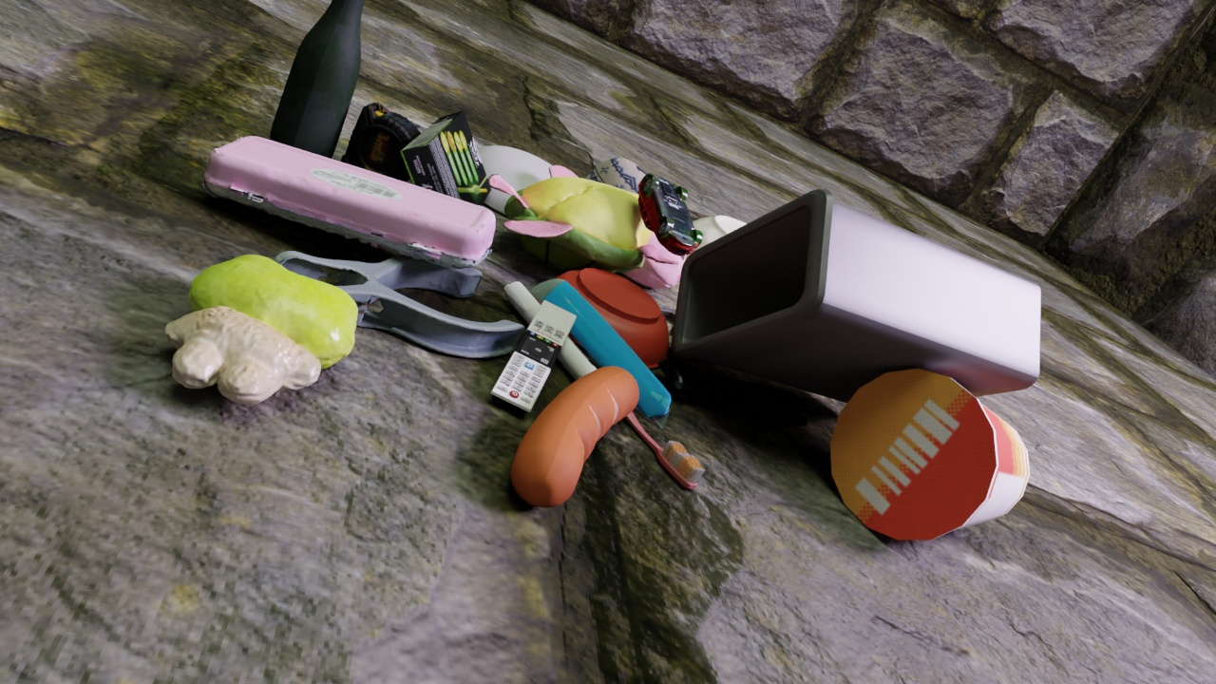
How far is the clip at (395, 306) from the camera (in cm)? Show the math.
Edge pixels: (276, 257), (522, 331)
True span ≈ 16.9 cm
Span in pixels = √((522 − 276)² + (331 − 257)²) = 257 px
Focal length ≈ 870 px
Distance from the camera = focal length × true span ÷ span in pixels = 870 × 16.9 ÷ 257 = 57.2 cm
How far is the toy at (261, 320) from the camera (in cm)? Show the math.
Edge pixels: (165, 329), (355, 329)
True span ≈ 10.2 cm
Span in pixels = 355 − 165 = 190 px
Distance from the camera = focal length × true span ÷ span in pixels = 870 × 10.2 ÷ 190 = 46.7 cm
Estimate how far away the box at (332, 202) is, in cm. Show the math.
Edge pixels: (209, 158), (490, 246)
True span ≈ 21.4 cm
Span in pixels = √((490 − 209)² + (246 − 158)²) = 294 px
Distance from the camera = focal length × true span ÷ span in pixels = 870 × 21.4 ÷ 294 = 63.3 cm
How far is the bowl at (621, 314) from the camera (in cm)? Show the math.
Edge pixels: (571, 270), (663, 361)
True span ≈ 10.9 cm
Span in pixels = √((663 − 571)² + (361 − 270)²) = 129 px
Distance from the camera = focal length × true span ÷ span in pixels = 870 × 10.9 ÷ 129 = 73.5 cm
